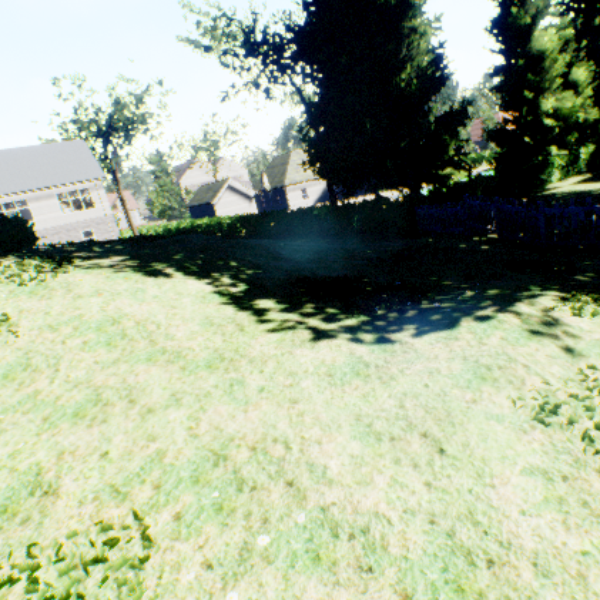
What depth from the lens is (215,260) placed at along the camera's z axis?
35.4 feet

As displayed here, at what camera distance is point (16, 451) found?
15.7 ft

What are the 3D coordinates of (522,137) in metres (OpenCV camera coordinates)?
(16.38, -11.96, 31.38)

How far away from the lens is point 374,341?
6.11 m

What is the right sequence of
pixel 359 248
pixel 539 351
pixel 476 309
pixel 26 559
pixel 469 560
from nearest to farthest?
pixel 469 560 → pixel 26 559 → pixel 539 351 → pixel 476 309 → pixel 359 248

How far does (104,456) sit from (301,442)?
1.82 metres

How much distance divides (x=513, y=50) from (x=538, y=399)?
3401cm

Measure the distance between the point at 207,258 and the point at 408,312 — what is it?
18.1ft

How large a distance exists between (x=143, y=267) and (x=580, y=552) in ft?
29.8

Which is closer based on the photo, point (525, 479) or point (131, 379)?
point (525, 479)

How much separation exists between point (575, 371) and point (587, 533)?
2222mm

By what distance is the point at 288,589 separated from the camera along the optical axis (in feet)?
9.31

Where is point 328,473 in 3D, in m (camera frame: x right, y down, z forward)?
(0.25, 1.39, 3.72)

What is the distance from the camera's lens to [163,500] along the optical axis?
150 inches

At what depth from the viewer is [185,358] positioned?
6.32m

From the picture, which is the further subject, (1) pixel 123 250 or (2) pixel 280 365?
(1) pixel 123 250

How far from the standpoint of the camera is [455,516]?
3.17 m

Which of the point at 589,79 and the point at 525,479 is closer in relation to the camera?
the point at 525,479

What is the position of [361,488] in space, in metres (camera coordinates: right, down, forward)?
(0.49, 1.44, 3.53)

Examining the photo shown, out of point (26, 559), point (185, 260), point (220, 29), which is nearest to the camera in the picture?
point (26, 559)

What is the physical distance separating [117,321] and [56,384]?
170cm

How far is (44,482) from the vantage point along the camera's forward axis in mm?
4265

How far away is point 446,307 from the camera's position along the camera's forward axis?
689 centimetres
